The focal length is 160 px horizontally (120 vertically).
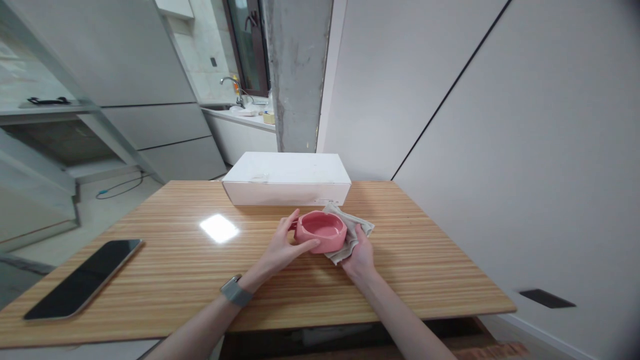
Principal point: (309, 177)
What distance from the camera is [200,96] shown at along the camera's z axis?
82.96 inches

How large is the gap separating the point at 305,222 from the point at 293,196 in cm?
11.2

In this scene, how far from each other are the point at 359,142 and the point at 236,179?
50.6 centimetres

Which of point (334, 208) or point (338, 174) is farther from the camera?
point (338, 174)

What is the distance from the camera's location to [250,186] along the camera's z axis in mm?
417

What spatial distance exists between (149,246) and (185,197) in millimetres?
195

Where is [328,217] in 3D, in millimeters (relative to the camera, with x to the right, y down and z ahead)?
(45, 126, 371)

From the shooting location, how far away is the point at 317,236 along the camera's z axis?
0.957ft

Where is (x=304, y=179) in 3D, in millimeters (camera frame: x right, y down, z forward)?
(-15, 5, 434)

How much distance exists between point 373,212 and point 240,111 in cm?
125.5

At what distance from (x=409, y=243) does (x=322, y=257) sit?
0.22 metres

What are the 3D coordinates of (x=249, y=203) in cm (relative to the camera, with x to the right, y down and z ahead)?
(-18.4, 10.2, 47.5)

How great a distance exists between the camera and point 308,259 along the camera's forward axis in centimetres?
34.7

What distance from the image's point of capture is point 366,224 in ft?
1.11

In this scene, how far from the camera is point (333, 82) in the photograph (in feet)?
1.85

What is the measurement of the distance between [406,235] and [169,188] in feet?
2.51

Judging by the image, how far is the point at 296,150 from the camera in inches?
32.82

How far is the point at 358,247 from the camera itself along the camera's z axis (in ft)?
1.00

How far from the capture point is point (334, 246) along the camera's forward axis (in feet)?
0.99

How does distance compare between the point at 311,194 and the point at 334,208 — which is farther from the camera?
the point at 311,194
